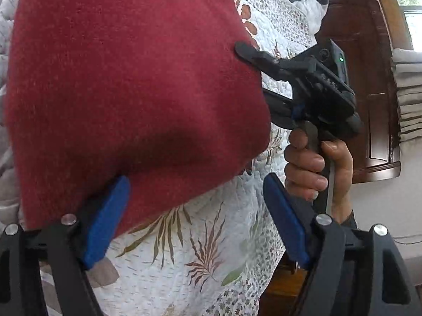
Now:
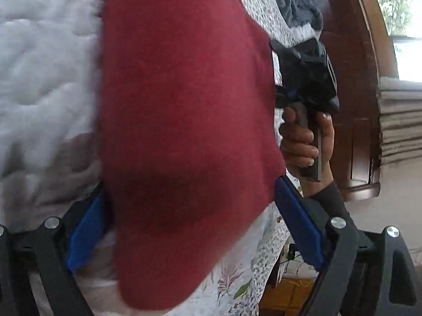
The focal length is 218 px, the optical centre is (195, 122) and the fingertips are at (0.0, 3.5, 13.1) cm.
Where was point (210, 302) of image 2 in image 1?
[172, 284]
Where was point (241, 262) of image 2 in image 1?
[224, 246]
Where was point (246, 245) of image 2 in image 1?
[228, 226]
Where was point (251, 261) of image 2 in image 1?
[240, 245]
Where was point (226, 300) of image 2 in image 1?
[211, 286]
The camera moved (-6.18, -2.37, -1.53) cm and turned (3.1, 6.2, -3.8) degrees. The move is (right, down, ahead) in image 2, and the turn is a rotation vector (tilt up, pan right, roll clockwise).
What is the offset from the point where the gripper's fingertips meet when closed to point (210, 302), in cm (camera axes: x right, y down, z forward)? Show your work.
Same point in image 1: (172, 284)
Lens distortion: too large to triangulate
Depth by eye ≈ 18.4 cm
Right of the camera ≈ 1.7 cm
Down from the camera ≈ 20.6 cm
Offset = (right, down, depth) − fingertips = (1.7, 20.6, 18.4) − (0.0, 3.5, 13.1) = (1.7, 17.1, 5.3) cm
Between the fingers? no
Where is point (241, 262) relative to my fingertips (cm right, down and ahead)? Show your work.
Same point in image 1: (224, 246)
Lens distortion: too large to triangulate
Depth by eye ≈ 24.3 cm
Right of the camera ≈ 6.1 cm
Down from the camera ≈ 18.9 cm
Offset = (right, down, depth) − fingertips = (6.1, 18.9, 24.3) − (0.0, 3.5, 13.1) = (6.1, 15.4, 11.2) cm
Between the fingers? no
